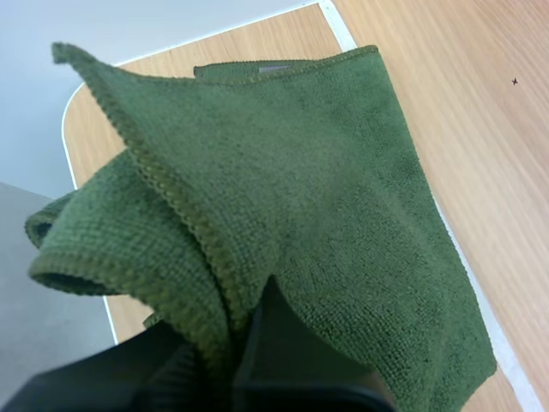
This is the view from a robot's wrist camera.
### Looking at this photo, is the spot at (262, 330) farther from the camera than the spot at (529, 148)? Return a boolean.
false

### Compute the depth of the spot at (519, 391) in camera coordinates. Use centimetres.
around 20.1 cm

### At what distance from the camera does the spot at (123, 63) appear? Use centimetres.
around 24.3 cm

